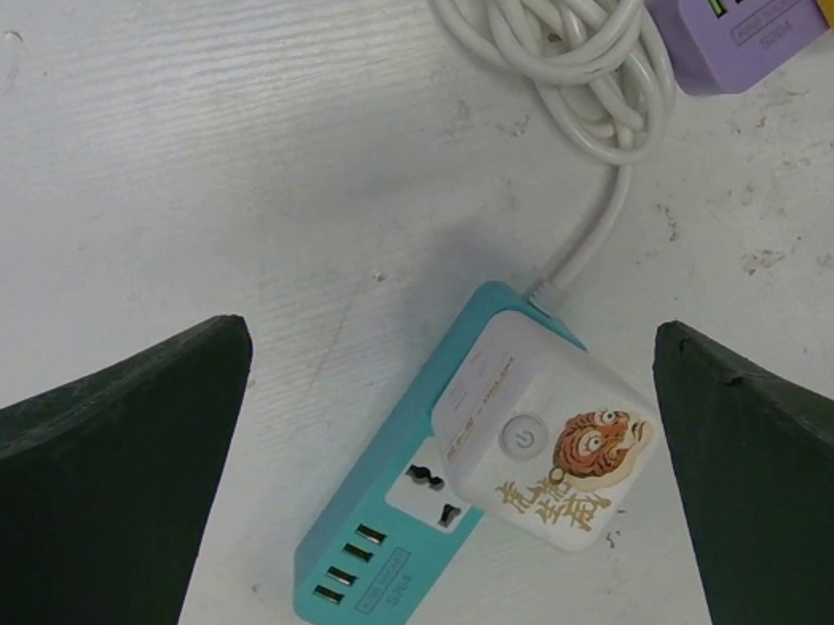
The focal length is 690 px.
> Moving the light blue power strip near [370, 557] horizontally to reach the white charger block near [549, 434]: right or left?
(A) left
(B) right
(B) right
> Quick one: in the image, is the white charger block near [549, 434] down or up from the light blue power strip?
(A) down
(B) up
(B) up
